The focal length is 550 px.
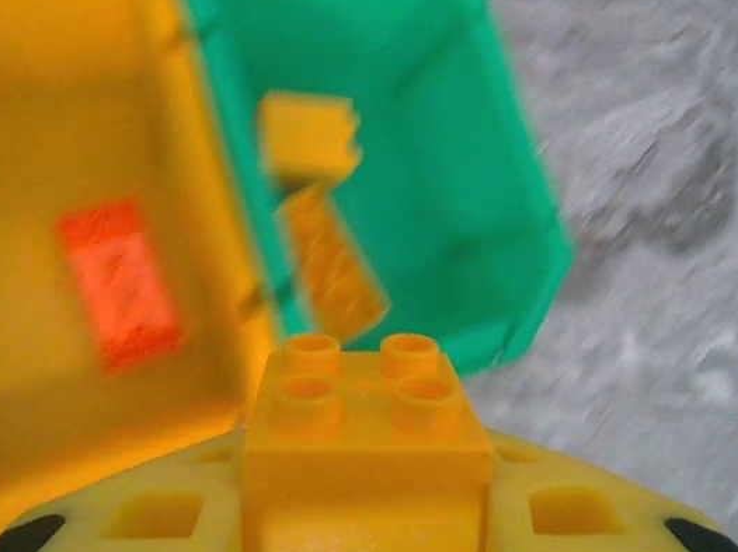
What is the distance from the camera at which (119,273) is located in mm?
215

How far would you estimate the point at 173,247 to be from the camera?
0.234 meters

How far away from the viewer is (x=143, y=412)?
22.1 centimetres

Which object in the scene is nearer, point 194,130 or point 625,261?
point 194,130

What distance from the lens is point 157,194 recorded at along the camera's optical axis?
0.235 metres

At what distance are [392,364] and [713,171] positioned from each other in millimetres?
380

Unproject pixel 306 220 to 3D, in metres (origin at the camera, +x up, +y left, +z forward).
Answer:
(0.024, 0.027, 0.234)

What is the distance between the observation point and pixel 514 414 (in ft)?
0.951

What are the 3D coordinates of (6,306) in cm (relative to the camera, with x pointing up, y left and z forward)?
(-1.2, 14.0, 20.8)

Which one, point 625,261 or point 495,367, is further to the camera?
point 625,261

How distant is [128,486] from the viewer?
0.070 meters

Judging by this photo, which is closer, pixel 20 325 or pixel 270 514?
pixel 270 514

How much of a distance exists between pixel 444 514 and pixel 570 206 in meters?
0.287

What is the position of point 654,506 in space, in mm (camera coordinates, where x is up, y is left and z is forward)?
(-27, -34, 67)

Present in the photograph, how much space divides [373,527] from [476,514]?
1.2cm

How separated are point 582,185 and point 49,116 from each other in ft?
0.921

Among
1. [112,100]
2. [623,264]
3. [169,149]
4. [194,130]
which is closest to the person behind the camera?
[194,130]

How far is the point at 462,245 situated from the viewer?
0.269 metres

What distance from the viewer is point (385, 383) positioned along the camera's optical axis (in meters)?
0.077

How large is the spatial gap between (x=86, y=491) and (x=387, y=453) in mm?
38

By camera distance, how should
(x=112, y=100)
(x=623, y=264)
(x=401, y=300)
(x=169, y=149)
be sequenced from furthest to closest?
(x=623, y=264), (x=401, y=300), (x=112, y=100), (x=169, y=149)

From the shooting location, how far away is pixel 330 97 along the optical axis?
0.887ft

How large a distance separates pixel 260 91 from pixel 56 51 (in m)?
0.088
